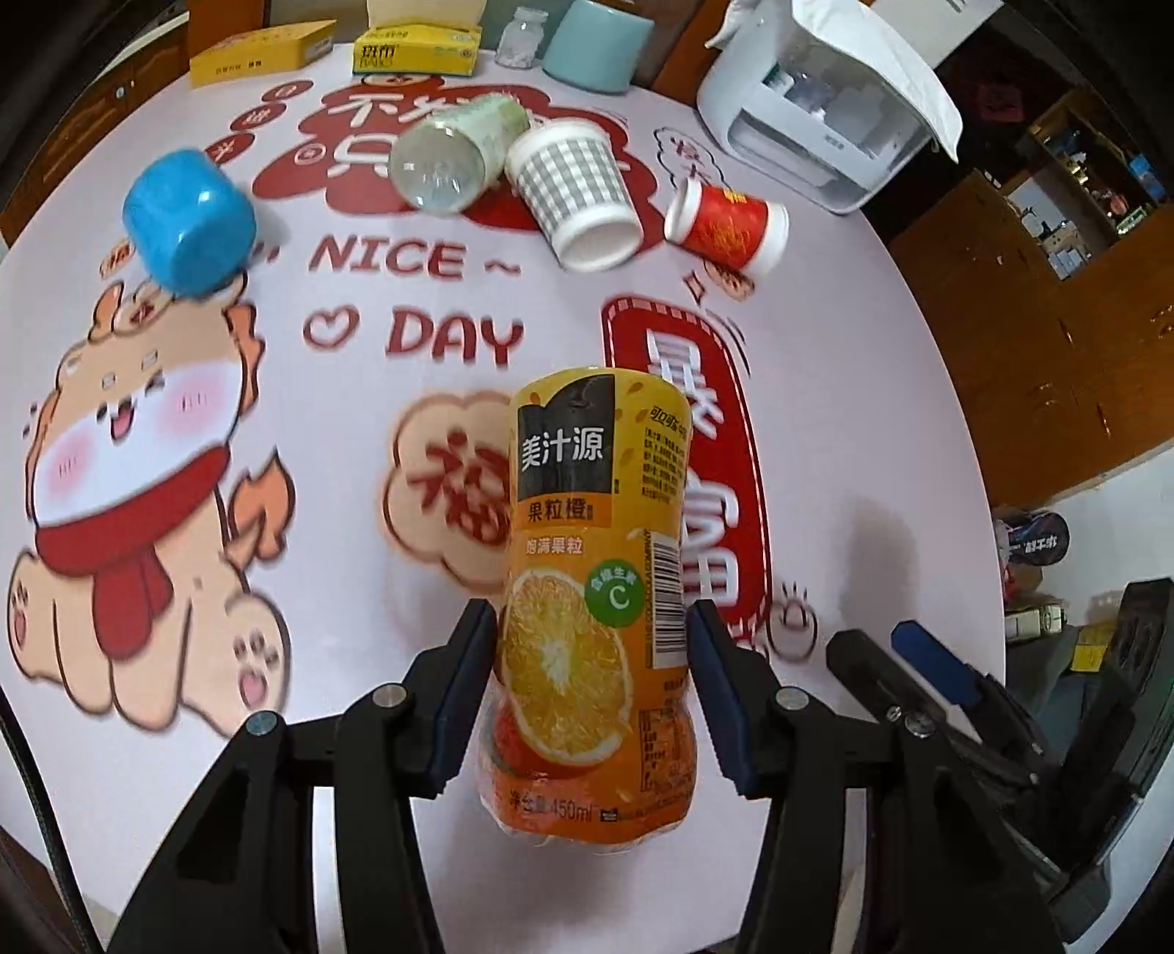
check: width of the orange juice bottle < 8 centimetres? True or false?
=> True.
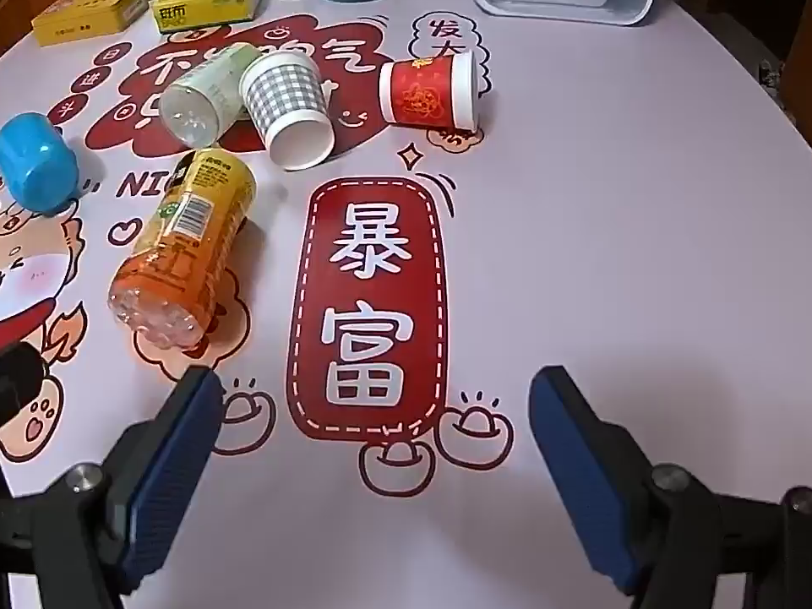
check: width of the grey checked paper cup at (281,86) < 4.7 centimetres? True or false?
=> False.
